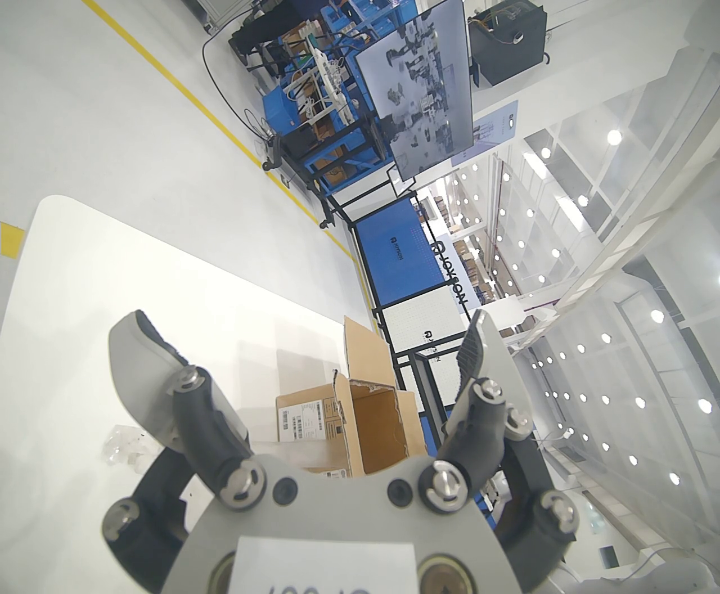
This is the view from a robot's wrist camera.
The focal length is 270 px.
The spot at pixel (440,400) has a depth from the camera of 1.48 m.
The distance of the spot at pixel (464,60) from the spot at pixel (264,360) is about 2.86 m.
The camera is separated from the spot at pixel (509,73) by 2.99 m.
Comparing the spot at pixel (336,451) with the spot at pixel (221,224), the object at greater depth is the spot at pixel (221,224).
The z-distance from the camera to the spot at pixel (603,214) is 3.95 m.
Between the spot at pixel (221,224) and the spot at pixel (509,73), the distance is 3.78 m.
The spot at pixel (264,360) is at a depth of 0.54 m.
